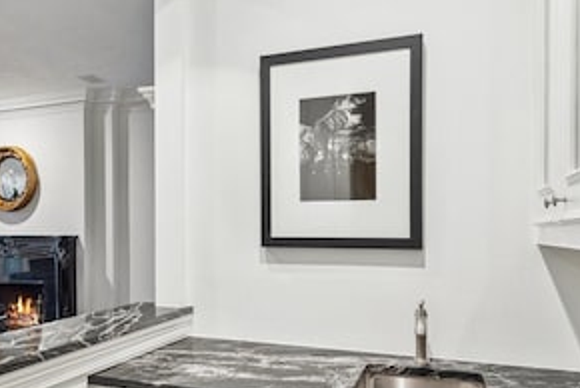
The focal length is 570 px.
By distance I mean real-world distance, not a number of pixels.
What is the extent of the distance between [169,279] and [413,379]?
102 cm

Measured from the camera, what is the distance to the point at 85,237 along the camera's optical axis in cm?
570

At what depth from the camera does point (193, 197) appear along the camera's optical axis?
7.61 feet

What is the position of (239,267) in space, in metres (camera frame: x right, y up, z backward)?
(-0.22, -0.30, -2.28)

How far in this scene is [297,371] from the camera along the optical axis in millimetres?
1824

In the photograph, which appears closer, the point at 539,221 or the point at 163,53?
the point at 539,221

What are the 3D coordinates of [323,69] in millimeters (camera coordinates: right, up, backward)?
(104, 452, -2196)

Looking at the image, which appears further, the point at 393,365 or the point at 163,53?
the point at 163,53

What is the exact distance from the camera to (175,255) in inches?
90.6

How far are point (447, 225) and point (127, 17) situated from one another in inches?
107

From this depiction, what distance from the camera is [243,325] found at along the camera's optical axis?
2.26 meters

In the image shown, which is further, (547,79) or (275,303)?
(275,303)

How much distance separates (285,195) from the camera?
220 centimetres

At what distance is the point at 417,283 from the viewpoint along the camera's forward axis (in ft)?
6.86

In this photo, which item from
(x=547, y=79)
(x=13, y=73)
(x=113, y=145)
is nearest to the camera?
(x=547, y=79)

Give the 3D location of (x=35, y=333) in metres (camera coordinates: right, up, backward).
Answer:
(-0.84, -0.46, -1.74)

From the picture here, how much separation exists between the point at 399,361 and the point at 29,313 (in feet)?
16.1

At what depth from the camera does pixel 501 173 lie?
204cm

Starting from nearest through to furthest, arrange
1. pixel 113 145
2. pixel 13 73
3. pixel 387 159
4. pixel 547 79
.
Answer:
pixel 547 79
pixel 387 159
pixel 13 73
pixel 113 145

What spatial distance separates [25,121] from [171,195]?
14.8ft

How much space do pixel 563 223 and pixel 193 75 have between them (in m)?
1.48

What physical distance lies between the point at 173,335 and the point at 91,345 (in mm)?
575

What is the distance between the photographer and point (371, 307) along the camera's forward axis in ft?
6.98
